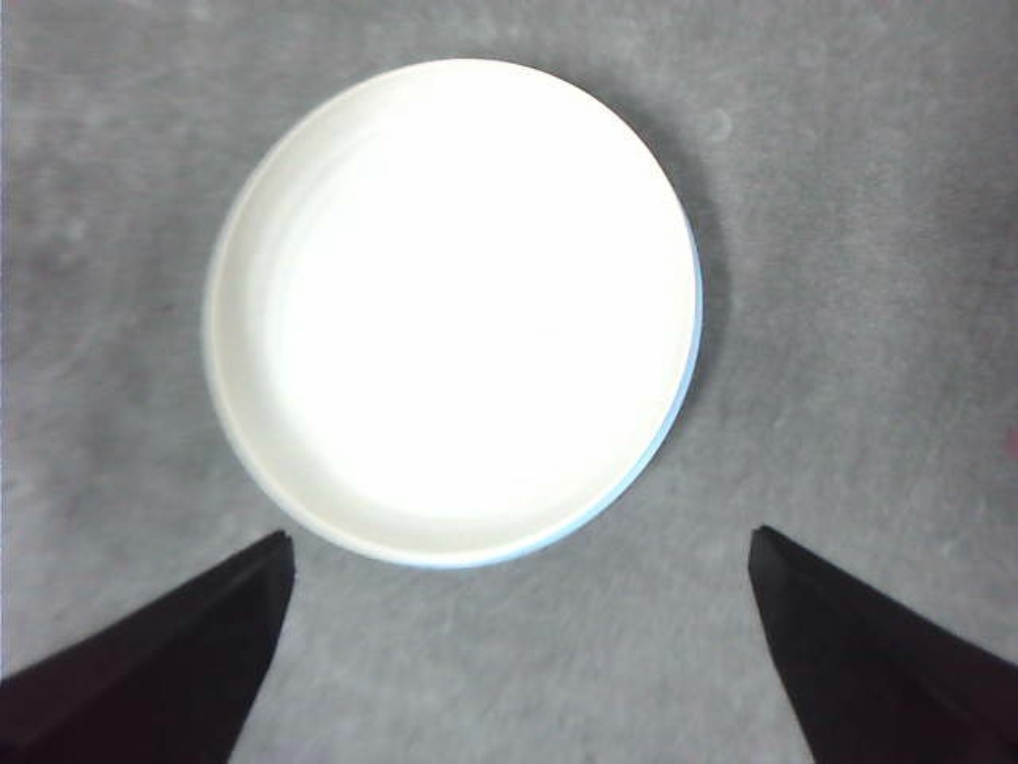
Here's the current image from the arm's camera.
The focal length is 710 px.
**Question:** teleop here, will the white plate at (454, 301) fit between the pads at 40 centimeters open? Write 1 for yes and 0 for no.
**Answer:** 1

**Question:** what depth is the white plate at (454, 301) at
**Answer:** 12.6 inches

